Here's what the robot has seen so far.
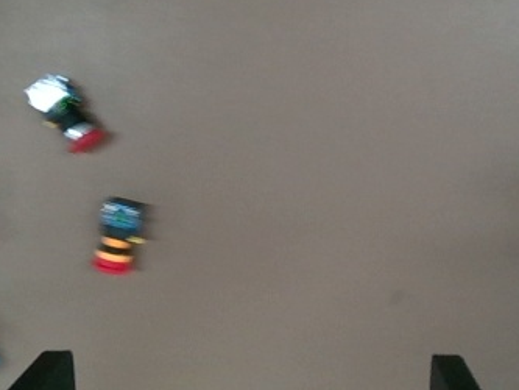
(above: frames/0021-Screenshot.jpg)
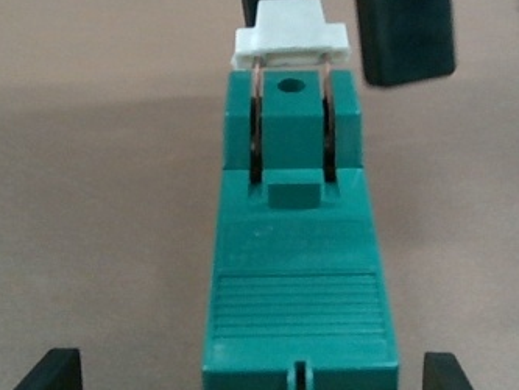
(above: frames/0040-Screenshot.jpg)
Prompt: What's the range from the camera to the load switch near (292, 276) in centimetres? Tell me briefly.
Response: About 15.1 cm.

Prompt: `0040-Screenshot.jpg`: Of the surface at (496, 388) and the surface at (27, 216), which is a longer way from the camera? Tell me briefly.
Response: Probably the surface at (27, 216).

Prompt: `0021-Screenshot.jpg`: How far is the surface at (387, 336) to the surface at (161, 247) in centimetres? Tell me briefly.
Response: Close to 26.3 cm.

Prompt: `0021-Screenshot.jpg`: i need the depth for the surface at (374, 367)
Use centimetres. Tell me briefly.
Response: About 66.9 cm from the camera.

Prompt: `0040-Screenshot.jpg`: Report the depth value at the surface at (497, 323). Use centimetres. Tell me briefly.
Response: Maybe 17.3 cm.

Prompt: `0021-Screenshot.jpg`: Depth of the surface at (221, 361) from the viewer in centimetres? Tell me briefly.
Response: Roughly 67.7 cm from the viewpoint.

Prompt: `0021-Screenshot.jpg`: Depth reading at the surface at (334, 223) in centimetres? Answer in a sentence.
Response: That's 64.3 cm.

